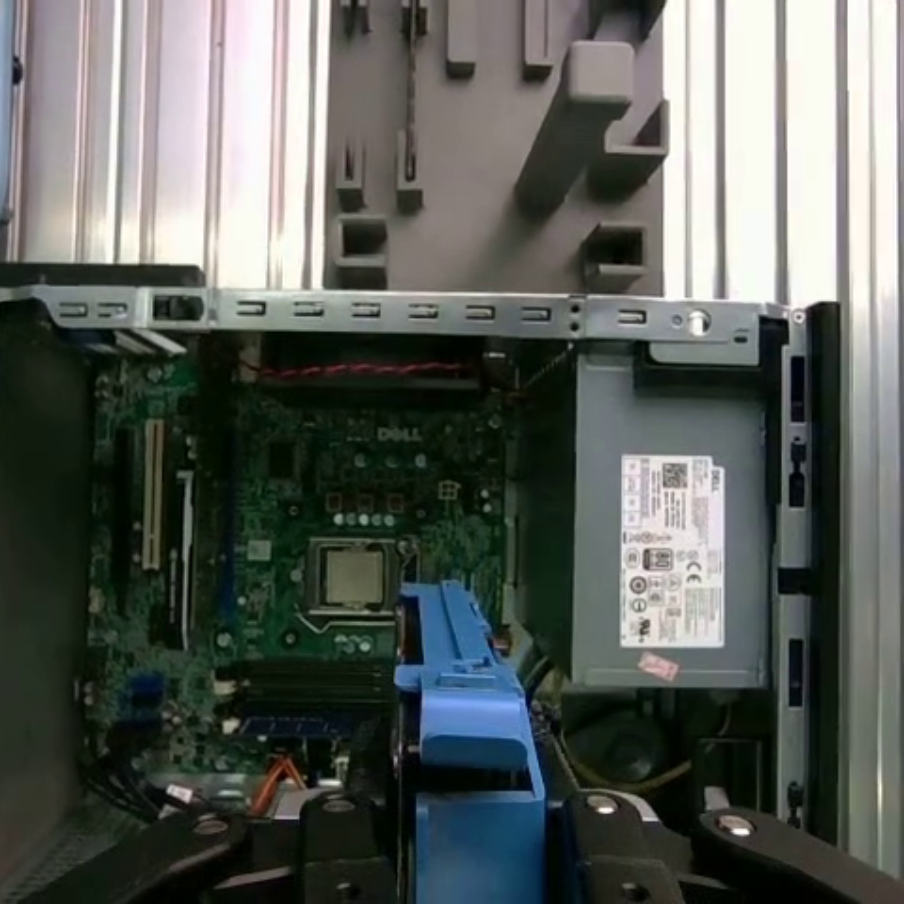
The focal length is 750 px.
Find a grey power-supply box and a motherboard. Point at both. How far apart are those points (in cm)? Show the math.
Grey power-supply box: pixel (665, 547), depth ≈ 30.1 cm
Motherboard: pixel (319, 547), depth ≈ 43.5 cm
Difference across the image ≈ 15.6 cm
Depth difference = 43.5 − 30.1 = 13.4 cm
Distance = √(difference across the image² + depth difference²) = √(15.6² + 13.4²) = 20.6 cm
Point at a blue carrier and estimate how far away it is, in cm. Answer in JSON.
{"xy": [466, 707], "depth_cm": 13.2}
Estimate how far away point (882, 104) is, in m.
0.470
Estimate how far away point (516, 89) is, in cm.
45.5
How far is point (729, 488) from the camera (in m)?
0.301
